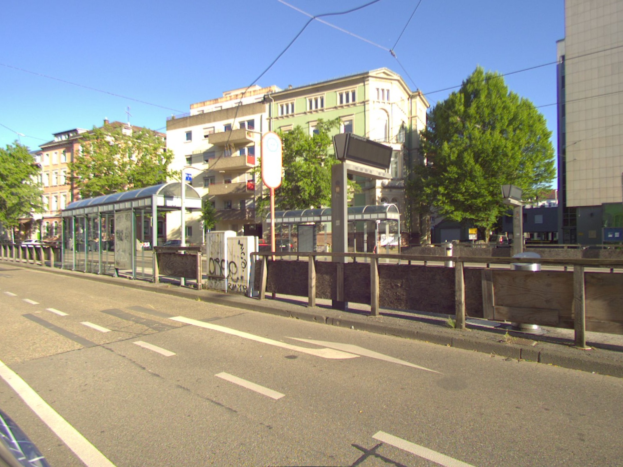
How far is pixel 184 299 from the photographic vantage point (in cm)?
929

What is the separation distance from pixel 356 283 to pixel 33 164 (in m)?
66.2

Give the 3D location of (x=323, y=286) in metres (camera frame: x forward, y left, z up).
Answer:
(7.26, -0.23, -0.96)

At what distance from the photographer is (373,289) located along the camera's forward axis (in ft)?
21.2

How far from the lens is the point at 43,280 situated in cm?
1422

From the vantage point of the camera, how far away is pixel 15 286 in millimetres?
12487

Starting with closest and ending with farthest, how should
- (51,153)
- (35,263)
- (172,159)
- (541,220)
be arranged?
(35,263), (172,159), (51,153), (541,220)

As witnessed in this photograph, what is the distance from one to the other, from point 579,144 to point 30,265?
4070 centimetres

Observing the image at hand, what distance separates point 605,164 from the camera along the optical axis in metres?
32.0

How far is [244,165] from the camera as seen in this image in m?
40.3

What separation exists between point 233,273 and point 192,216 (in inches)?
1519

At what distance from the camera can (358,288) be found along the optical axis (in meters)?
6.74

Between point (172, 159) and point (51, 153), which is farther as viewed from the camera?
point (51, 153)

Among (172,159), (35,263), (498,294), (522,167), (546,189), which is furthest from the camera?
(172,159)

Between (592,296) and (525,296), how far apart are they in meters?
0.71

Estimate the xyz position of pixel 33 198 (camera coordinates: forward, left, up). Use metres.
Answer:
(54.50, 38.94, 4.81)

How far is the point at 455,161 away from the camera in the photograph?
29.3 meters

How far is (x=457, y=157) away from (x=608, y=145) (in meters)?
13.3

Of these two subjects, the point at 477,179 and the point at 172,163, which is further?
the point at 172,163

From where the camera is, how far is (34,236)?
61882 millimetres

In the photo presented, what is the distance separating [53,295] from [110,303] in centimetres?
251

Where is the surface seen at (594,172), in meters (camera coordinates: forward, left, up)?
(32.42, -23.69, 4.94)

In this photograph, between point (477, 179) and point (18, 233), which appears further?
point (18, 233)
